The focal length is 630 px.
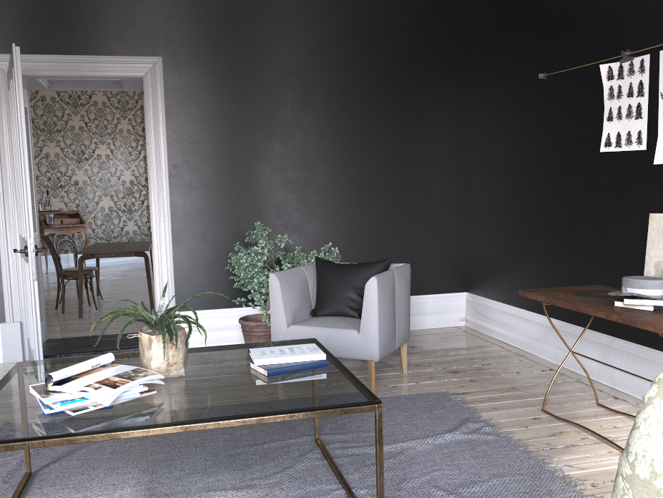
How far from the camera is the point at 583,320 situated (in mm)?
4496

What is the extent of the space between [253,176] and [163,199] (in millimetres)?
815

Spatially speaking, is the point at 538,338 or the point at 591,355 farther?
the point at 538,338

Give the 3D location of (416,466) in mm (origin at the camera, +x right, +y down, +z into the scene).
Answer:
(406, 1035, 3014)

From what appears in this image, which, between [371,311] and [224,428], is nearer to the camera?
[224,428]

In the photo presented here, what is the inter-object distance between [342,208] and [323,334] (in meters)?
2.01

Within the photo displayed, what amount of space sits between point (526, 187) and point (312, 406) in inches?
138

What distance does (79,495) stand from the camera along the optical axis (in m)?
2.78

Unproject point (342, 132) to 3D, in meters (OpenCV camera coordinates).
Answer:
(0.10, -1.07, 5.85)

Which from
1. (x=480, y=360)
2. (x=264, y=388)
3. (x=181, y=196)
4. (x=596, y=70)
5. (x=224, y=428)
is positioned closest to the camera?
(x=264, y=388)

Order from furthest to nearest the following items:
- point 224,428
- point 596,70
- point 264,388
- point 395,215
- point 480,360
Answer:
point 395,215 > point 480,360 > point 596,70 > point 224,428 > point 264,388

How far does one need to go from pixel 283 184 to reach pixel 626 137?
2868mm

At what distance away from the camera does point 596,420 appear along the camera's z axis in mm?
3583

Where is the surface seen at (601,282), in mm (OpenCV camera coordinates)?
(1809, 224, 4284)

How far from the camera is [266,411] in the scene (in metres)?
2.17

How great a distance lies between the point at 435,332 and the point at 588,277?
6.07ft

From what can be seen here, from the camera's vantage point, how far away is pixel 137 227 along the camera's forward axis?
45.9 feet

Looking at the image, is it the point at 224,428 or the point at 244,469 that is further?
the point at 224,428

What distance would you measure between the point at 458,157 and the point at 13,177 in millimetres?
3973

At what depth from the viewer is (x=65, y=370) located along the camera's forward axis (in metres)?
2.25

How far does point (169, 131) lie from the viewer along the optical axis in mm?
5475

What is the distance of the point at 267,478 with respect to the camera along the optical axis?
2901mm

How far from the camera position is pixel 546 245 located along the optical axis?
4.89 metres
